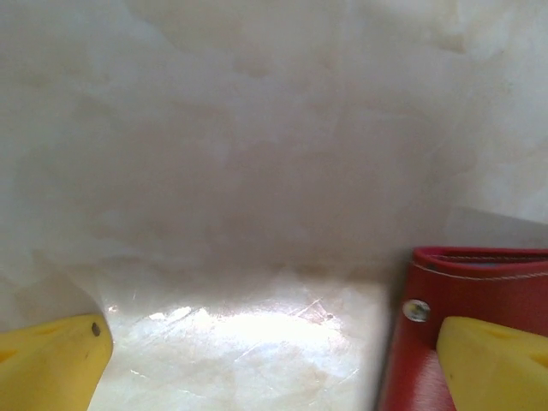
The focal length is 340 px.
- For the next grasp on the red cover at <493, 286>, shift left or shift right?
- right
